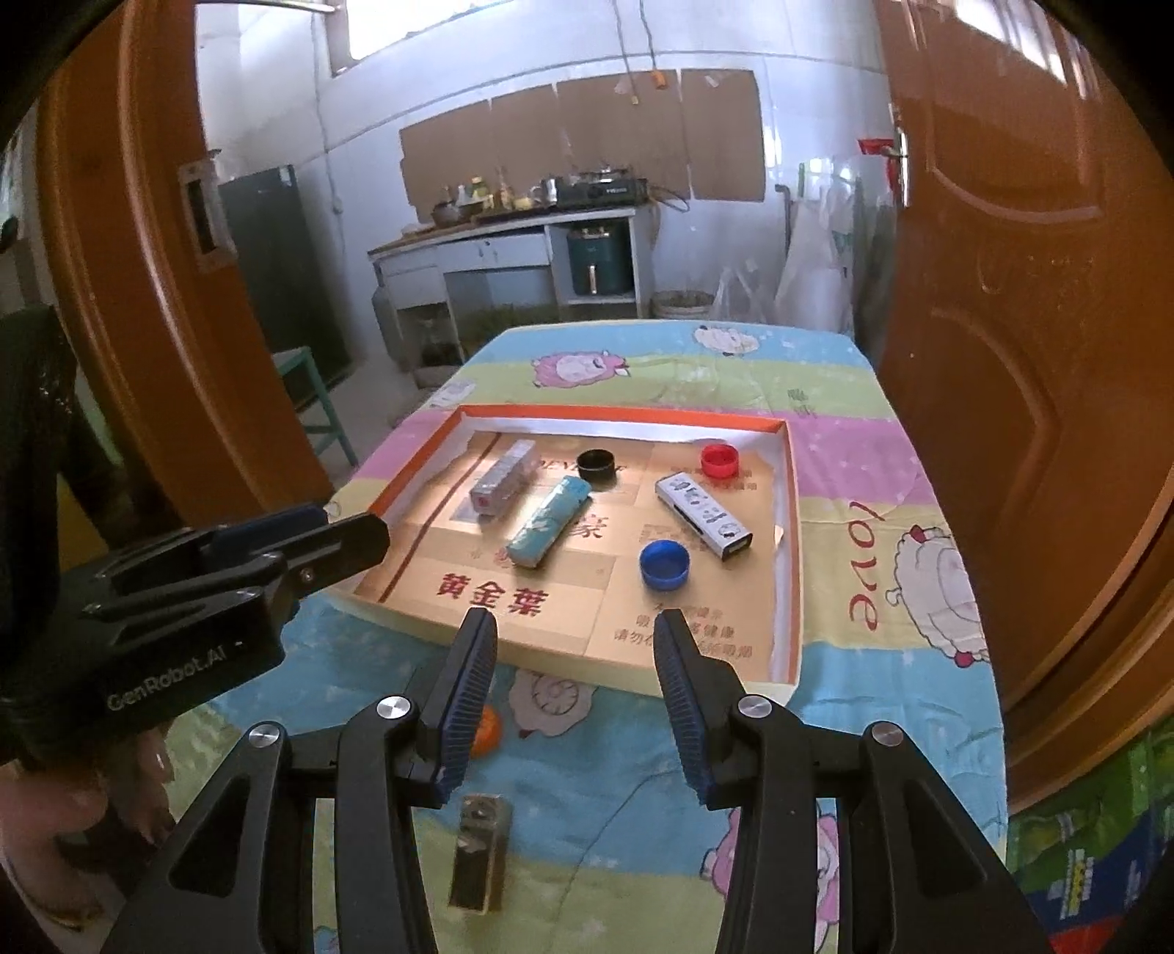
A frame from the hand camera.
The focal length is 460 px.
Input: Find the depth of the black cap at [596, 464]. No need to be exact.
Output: 0.36 metres
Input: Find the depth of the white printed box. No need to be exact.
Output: 0.29 metres
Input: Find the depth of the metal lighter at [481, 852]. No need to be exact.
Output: 0.15 metres
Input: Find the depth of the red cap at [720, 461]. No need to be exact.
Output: 0.34 metres
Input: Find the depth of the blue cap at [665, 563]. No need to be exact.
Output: 0.27 metres
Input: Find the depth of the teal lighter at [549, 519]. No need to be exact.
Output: 0.31 metres
